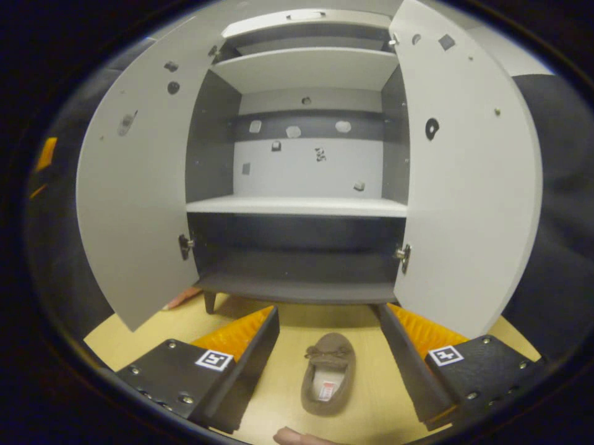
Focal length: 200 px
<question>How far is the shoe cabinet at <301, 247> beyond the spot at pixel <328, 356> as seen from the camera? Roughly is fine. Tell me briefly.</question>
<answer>Depth difference is 369 mm.</answer>
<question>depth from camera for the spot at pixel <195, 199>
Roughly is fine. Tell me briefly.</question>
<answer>469 mm.</answer>
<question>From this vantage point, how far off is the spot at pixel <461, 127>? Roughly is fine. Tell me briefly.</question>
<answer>Somewhere near 144 mm.</answer>
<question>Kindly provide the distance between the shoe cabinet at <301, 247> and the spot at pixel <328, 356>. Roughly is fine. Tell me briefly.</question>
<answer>Close to 408 mm.</answer>
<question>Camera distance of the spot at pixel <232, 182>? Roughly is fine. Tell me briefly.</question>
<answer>Somewhere near 667 mm.</answer>
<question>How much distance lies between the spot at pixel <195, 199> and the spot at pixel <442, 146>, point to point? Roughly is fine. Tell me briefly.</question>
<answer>Roughly 538 mm in a straight line.</answer>
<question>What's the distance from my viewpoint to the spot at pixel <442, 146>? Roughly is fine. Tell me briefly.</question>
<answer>About 195 mm from the camera.</answer>
